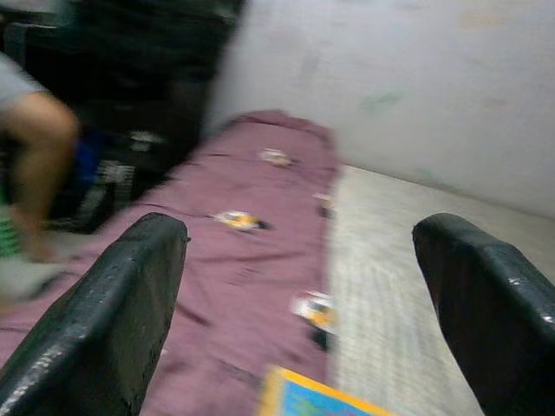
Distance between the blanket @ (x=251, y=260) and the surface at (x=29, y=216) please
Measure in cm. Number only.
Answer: 74.3
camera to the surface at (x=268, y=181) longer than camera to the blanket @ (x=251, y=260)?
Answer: yes
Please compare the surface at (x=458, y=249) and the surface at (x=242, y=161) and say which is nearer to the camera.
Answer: surface at (x=458, y=249)
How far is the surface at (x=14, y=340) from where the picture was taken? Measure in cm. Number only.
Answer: 44.1
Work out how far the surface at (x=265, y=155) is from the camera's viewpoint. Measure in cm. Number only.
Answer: 117.8
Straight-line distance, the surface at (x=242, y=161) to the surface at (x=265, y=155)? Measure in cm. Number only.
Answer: 10.3
